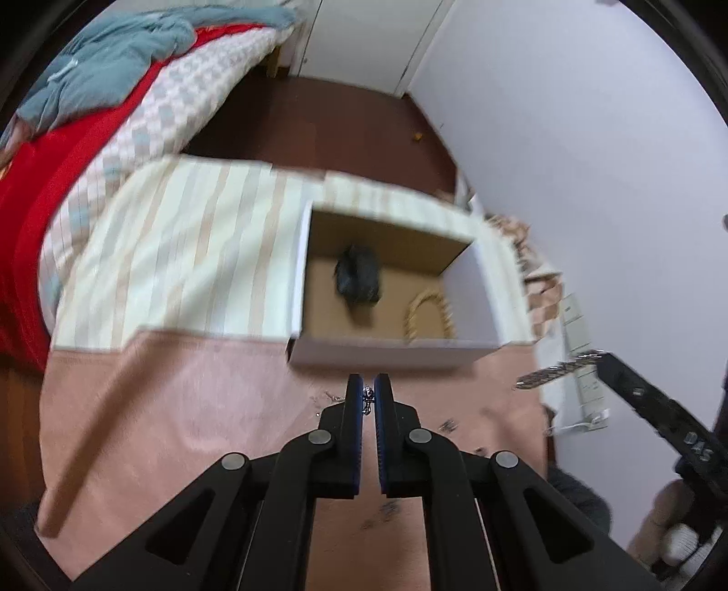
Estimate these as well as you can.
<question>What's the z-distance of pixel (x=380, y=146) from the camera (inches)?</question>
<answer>Depth: 51 inches.</answer>
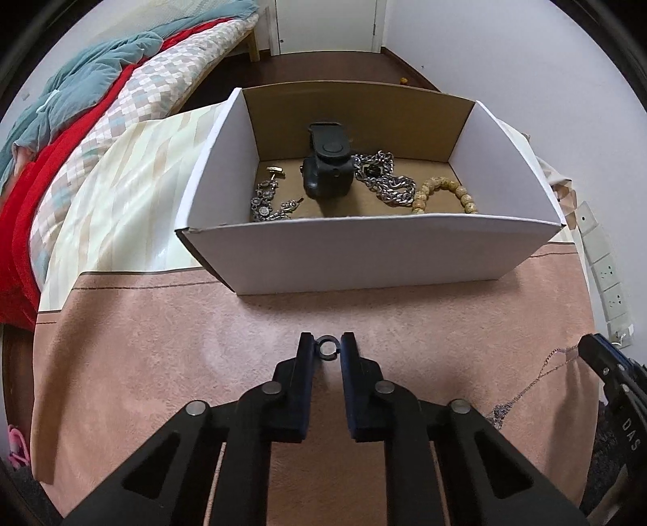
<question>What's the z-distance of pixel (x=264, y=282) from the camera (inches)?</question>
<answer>Depth: 5 inches.</answer>
